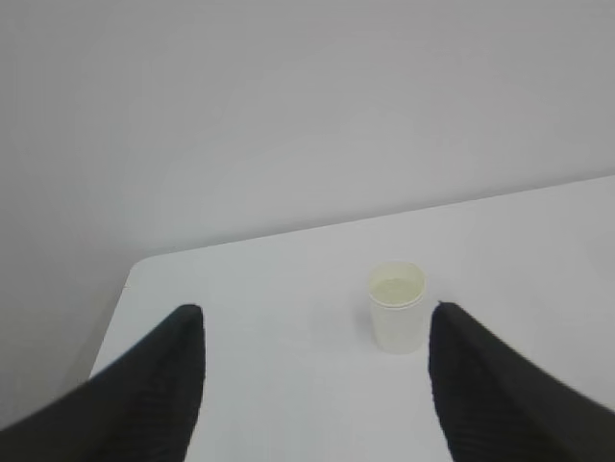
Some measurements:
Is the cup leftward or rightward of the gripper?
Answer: right
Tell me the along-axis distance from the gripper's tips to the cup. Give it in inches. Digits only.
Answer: 15.1
